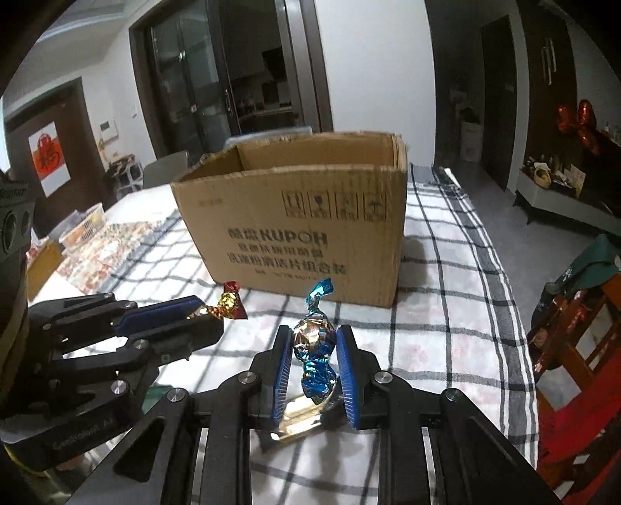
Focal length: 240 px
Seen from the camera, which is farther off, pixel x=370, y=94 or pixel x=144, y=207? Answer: Pixel x=370, y=94
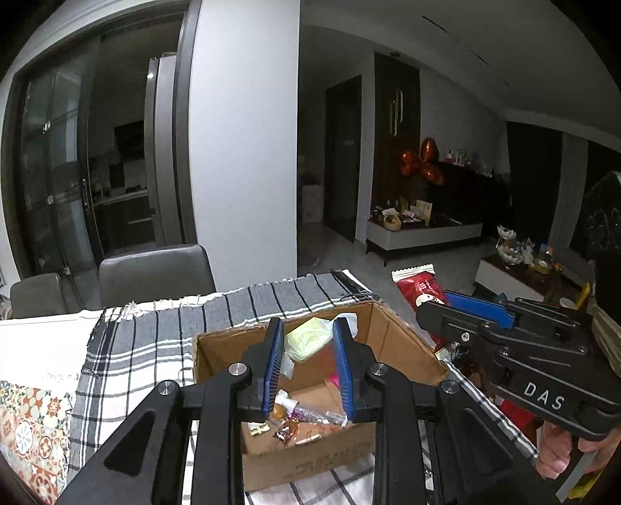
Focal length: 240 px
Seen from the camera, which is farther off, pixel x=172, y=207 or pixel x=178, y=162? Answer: Pixel x=172, y=207
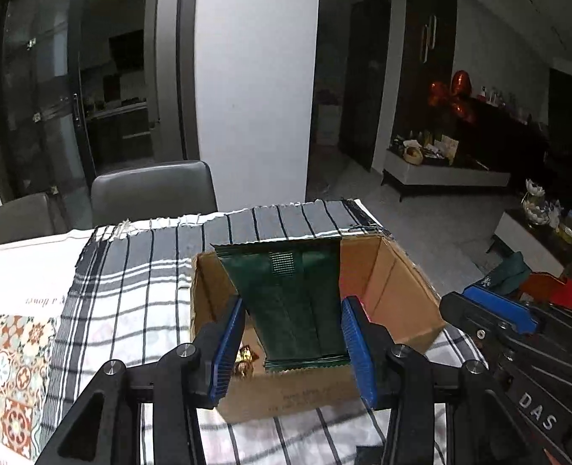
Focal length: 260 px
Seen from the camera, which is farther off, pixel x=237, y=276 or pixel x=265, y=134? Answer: Pixel x=265, y=134
